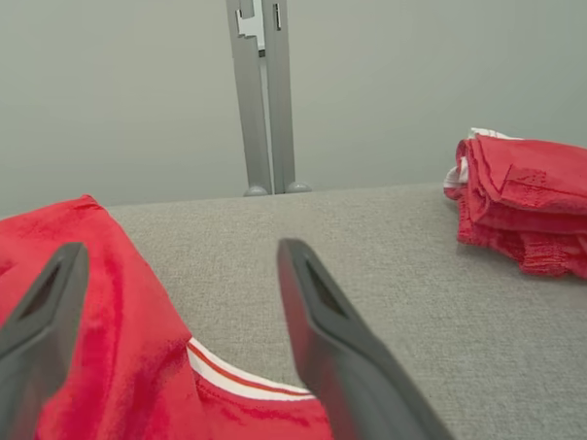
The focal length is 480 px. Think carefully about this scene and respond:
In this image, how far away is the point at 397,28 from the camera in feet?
2.193

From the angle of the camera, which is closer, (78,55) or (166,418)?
(166,418)

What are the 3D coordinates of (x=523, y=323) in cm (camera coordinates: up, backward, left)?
(-5.6, -29.5, -11.9)

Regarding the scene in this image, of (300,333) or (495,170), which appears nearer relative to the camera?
(300,333)

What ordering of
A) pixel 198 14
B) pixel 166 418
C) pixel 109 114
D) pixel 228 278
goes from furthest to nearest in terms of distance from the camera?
pixel 109 114 > pixel 198 14 > pixel 228 278 > pixel 166 418

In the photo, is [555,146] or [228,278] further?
[555,146]

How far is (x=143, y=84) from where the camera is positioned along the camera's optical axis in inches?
26.93

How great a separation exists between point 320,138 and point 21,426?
694 mm

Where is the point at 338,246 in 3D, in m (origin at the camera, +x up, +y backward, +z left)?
(-0.019, -0.369, -0.031)

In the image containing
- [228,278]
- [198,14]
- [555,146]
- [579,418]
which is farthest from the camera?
[198,14]

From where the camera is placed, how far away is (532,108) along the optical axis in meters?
0.727

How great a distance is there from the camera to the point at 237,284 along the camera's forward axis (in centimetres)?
32.9

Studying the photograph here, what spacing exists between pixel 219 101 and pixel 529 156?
1.416 feet

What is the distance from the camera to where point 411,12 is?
660 millimetres

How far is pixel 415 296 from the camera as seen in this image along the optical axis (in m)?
0.316

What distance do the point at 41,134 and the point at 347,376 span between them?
2.528 ft

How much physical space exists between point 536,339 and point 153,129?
58.3 cm

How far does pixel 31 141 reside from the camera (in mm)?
715

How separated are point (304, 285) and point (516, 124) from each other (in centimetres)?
71.6

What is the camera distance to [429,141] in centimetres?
74.5

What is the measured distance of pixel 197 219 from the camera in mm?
430

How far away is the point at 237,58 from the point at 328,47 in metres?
0.121

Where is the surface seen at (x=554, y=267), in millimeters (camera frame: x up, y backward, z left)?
(-27, -321, -146)
